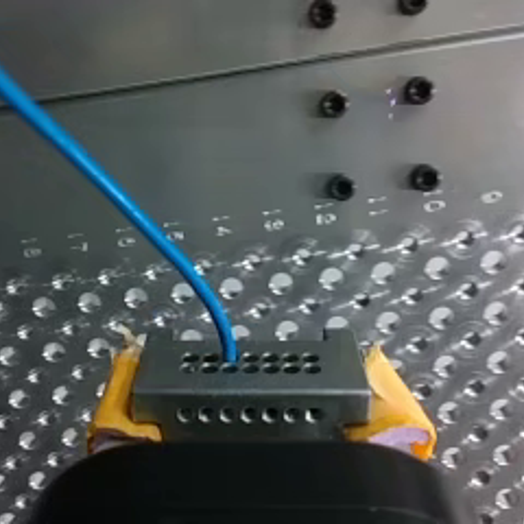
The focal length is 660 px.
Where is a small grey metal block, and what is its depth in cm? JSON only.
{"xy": [291, 394], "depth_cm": 10.8}
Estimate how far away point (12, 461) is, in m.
0.297
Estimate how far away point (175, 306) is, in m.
0.266
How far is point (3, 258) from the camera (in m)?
0.271
